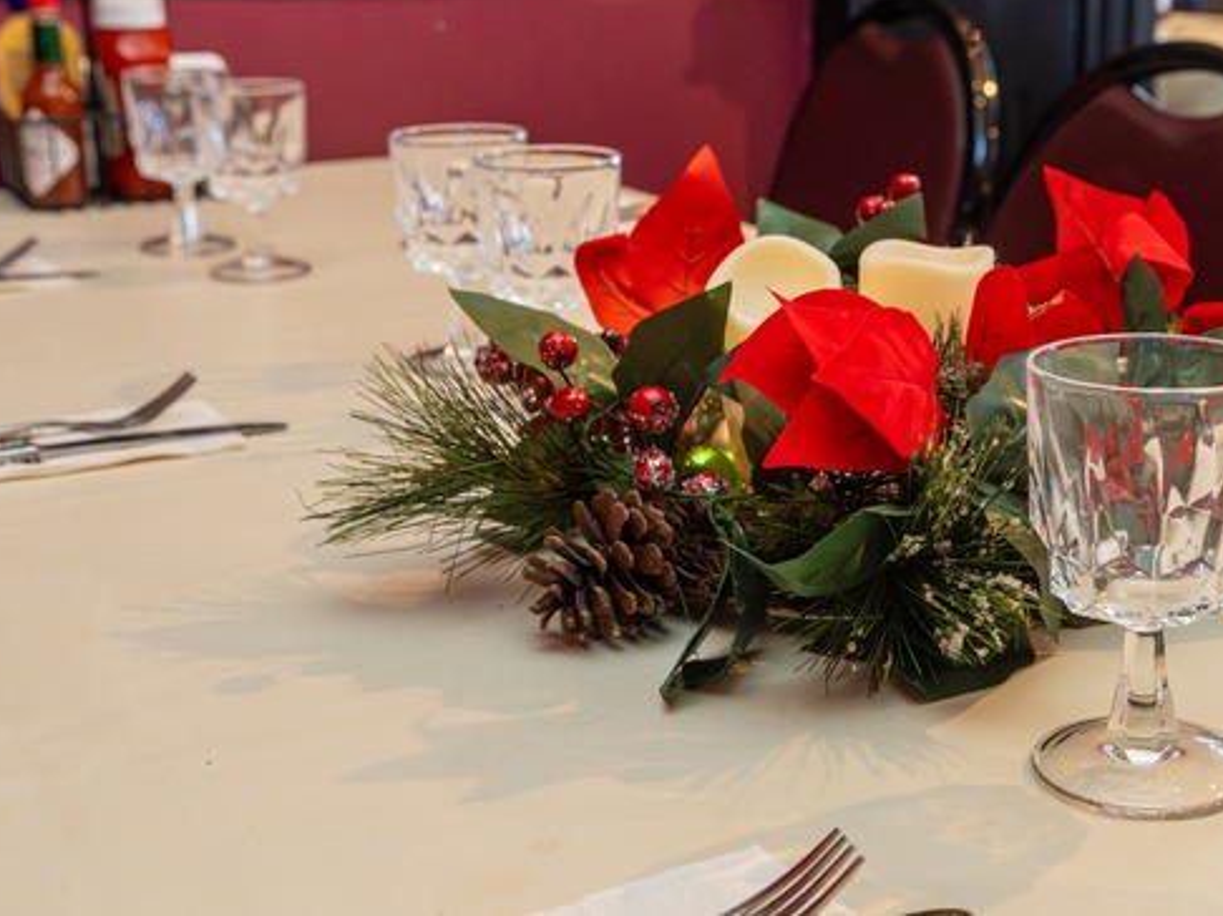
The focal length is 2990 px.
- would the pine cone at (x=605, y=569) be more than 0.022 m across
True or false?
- true
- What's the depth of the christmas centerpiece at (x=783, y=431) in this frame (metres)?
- 1.112 m
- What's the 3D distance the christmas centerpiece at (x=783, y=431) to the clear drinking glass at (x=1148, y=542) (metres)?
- 0.162 m
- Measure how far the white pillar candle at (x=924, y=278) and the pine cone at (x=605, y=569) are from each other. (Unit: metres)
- 0.177 m
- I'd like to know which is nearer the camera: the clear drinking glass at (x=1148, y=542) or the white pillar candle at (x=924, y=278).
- the clear drinking glass
